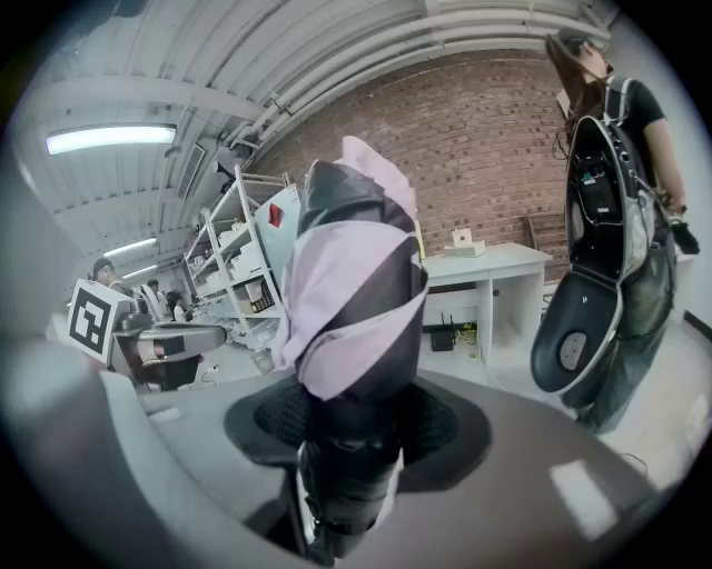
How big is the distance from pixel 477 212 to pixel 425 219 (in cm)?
43.3

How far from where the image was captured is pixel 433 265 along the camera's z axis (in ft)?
3.630

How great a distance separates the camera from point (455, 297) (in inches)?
52.54

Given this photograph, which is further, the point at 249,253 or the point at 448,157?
the point at 249,253

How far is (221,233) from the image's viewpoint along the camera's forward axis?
5.730 ft

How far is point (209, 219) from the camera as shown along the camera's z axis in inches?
68.08

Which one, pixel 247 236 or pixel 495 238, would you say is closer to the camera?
pixel 495 238

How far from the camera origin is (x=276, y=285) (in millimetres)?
1508

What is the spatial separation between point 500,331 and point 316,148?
253.3cm

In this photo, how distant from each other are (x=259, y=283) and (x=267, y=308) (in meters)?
0.298

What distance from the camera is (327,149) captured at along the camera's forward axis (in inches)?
56.44

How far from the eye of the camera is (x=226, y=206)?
1530 millimetres

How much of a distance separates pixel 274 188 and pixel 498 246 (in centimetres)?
216.3

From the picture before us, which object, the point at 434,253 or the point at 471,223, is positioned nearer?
the point at 471,223

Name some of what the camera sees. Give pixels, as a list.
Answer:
- umbrella (357,301)

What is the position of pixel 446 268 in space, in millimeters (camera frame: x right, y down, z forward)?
(560, -89, 957)

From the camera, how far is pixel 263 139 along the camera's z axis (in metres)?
1.418

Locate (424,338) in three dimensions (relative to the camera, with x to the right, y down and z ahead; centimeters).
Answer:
(69.6, 56.3, 158.2)
